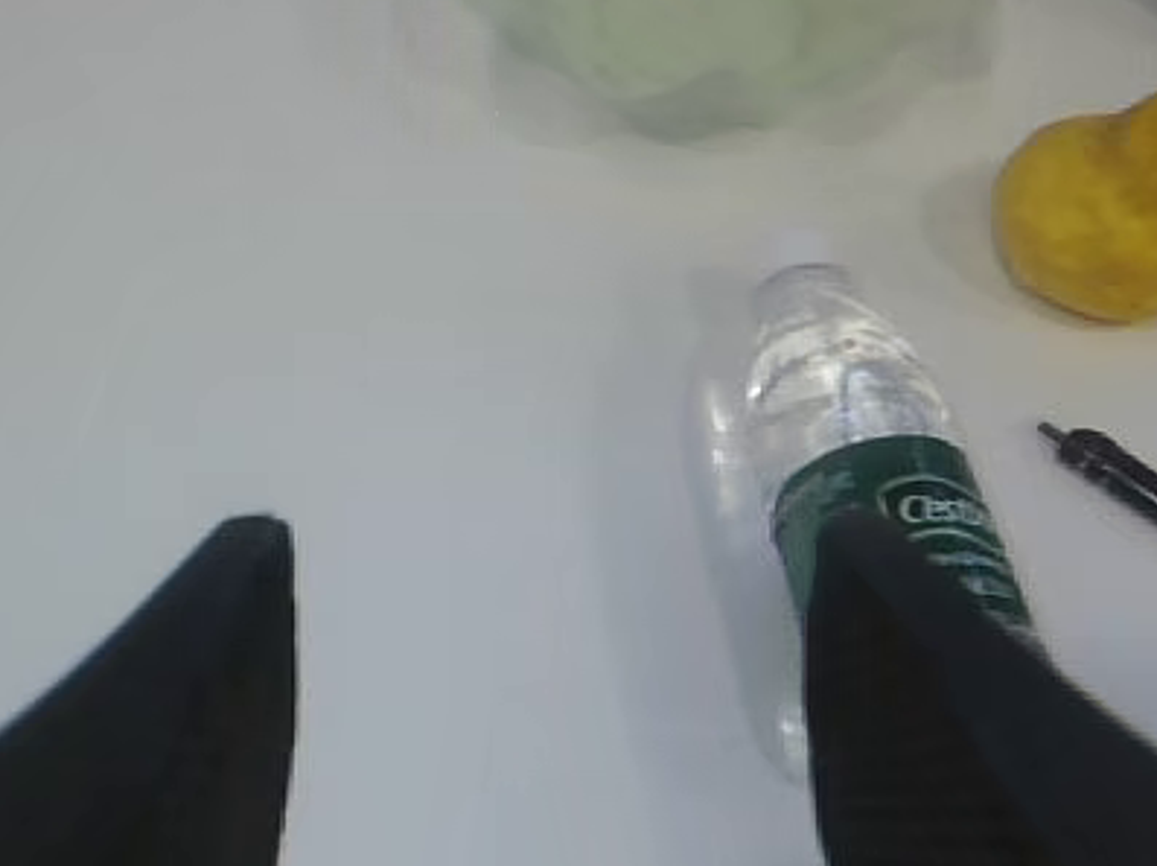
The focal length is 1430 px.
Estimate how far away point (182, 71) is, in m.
0.58
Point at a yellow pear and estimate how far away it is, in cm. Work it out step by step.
Position in the image: (1111, 199)
Edge pixels: (1094, 316), (1127, 109)
Size in pixels = √((1127 - 1094)² + (316 - 109)²) = 210 px
True size ≈ 7.1 cm
Depth = focal length × true size / size in pixels = 1430 × 7.1 / 210 = 48.3 cm
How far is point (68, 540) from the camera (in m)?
0.44
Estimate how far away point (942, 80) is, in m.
0.58
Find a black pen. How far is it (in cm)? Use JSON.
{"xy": [1091, 453], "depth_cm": 45.7}
